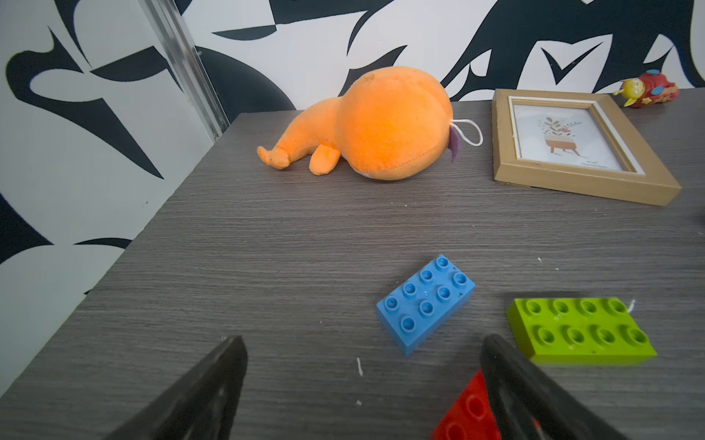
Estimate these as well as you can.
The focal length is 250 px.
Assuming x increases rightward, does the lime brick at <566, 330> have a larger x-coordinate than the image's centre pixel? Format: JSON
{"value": "yes"}

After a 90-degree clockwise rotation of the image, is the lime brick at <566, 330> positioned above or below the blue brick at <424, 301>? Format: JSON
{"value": "below"}

